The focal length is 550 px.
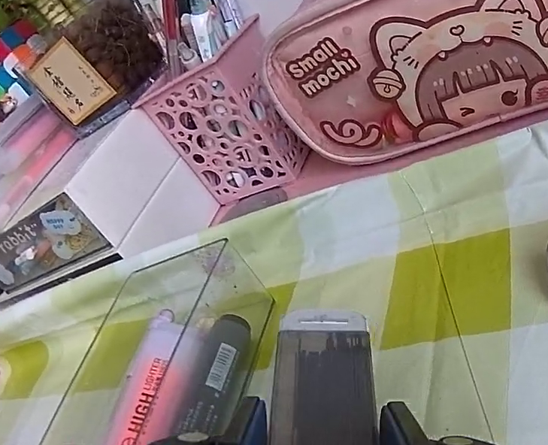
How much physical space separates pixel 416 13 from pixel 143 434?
0.737 ft

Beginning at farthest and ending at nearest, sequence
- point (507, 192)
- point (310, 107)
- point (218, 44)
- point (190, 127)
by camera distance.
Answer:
point (190, 127), point (218, 44), point (310, 107), point (507, 192)

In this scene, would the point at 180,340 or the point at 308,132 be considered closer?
the point at 180,340

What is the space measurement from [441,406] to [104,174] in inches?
9.54

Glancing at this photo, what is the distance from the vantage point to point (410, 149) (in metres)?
0.302

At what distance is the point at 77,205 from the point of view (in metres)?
0.312

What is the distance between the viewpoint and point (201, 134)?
0.373 m

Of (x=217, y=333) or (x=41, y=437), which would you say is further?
(x=41, y=437)

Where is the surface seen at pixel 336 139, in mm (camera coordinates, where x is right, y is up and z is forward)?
(35, 48, 318)

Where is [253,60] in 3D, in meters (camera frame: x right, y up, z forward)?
(-0.015, 0.109, 0.365)

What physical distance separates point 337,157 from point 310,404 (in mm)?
210

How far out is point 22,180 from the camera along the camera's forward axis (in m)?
0.372

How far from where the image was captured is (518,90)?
0.257 metres

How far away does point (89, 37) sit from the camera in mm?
348

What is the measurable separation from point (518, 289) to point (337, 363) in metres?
0.089

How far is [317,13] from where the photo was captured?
26.7cm

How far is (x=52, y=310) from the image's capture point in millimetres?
345
